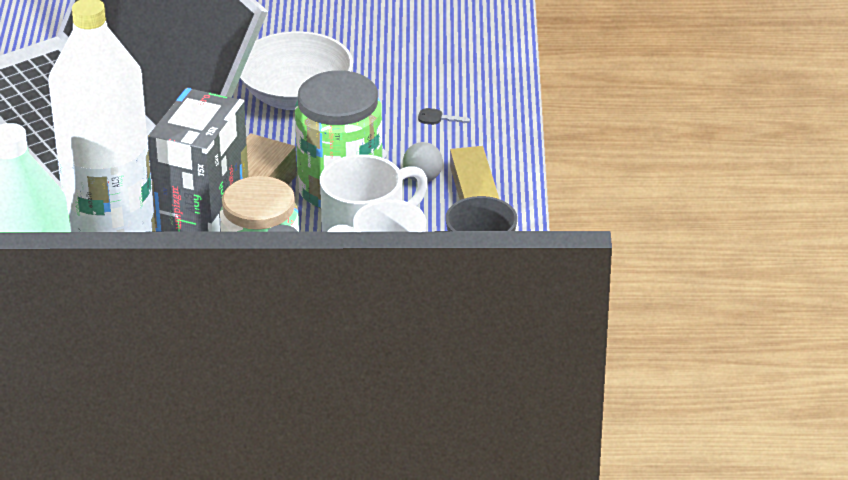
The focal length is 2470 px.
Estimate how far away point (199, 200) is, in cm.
244.8
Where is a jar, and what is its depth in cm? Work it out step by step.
Pixel: (334, 125)
Opposite edges: (296, 139), (381, 139)
Apparent span = 381 - 296 = 85 px
True span ≈ 8.7 cm
Distance = focal length · true span / apparent span = 2470 · 8.7 / 85 = 252.8 cm
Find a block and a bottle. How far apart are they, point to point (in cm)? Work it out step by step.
Block: pixel (472, 172), depth ≈ 259.5 cm
Bottle: pixel (101, 129), depth ≈ 235.2 cm
Offset across the image ≈ 35.9 cm
Depth offset = 259.5 - 235.2 = 24.3 cm
Total distance = √(offset across the image² + depth offset²) = √(35.9² + 24.3²) = 43.4 cm
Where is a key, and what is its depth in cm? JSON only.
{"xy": [437, 116], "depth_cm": 271.0}
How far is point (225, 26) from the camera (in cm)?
259.1
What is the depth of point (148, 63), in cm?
268.8
